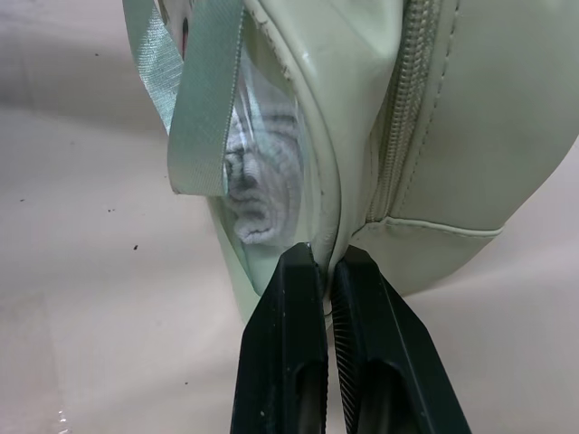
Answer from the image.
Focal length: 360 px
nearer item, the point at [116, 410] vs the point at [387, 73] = the point at [387, 73]
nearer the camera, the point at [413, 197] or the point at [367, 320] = the point at [367, 320]
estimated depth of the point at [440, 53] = 7.5 cm
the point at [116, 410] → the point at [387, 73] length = 15.7 cm
